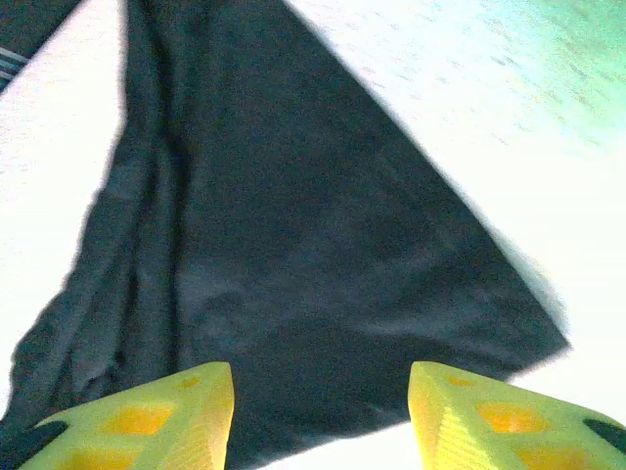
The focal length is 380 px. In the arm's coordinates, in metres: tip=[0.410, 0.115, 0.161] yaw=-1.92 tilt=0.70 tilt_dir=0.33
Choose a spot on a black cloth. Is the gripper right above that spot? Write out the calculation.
Black cloth: at (272, 232)
Where the gripper would land: (436, 314)
Error right in the picture ~ -0.110 m
Error up in the picture ~ 0.053 m
Picture right, in the arm's axes = (cos(yaw), sin(yaw)) = (cos(-1.92), sin(-1.92)) = (-0.342, -0.940)
Picture up, in the arm's axes = (-sin(yaw), cos(yaw)) = (0.940, -0.342)
Move = error right * picture right + error up * picture up = -0.110 * (-0.342, -0.940) + 0.053 * (0.940, -0.342) = (0.087, 0.085) m
Target = tip + move = (0.410, 0.115) + (0.087, 0.085) = (0.497, 0.200) m
Length of the move = sqrt(0.087**2 + 0.085**2) = 0.122 m
Lined up (within 0.02 m)? 0.122 >= 0.02, so no
